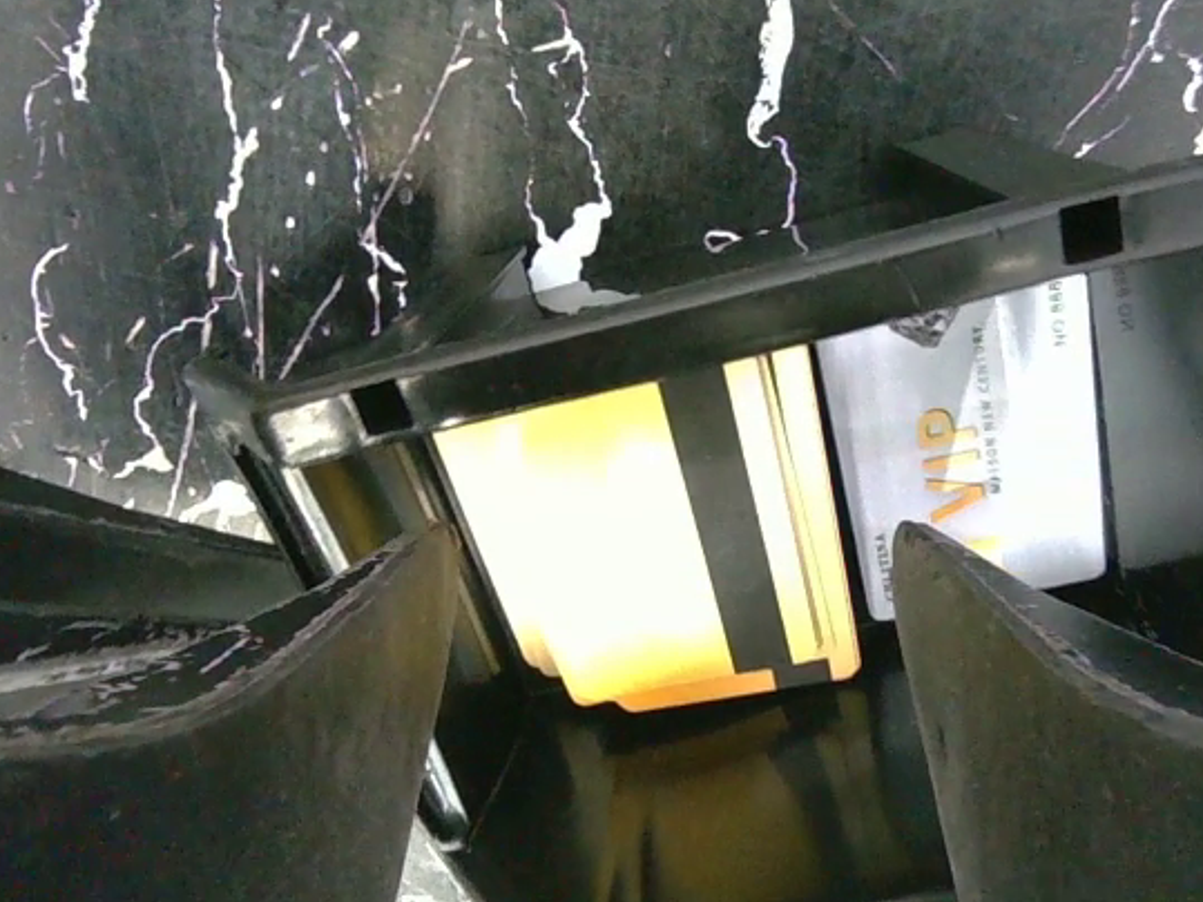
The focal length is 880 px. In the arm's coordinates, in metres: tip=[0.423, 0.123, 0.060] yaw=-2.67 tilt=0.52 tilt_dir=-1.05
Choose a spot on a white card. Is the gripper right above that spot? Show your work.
White card: pixel (963, 411)
Spot straight below the gripper: (682, 479)
Offset right in the picture: about 0.057 m
Offset up in the picture: about 0.011 m
Picture right, in the arm's axes = (cos(yaw), sin(yaw)) = (cos(-2.67), sin(-2.67)) = (-0.891, -0.454)
Picture up, in the arm's axes = (-sin(yaw), cos(yaw)) = (0.454, -0.891)
Move = offset right * picture right + offset up * picture up = 0.057 * (-0.891, -0.454) + 0.011 * (0.454, -0.891) = (-0.046, -0.036) m
New position = tip + move = (0.423, 0.123) + (-0.046, -0.036) = (0.377, 0.087) m
Length of the move = sqrt((-0.046)^2 + (-0.036)^2) = 0.058 m
Lined up (within 0.02 m)? 0.058 >= 0.02, so no
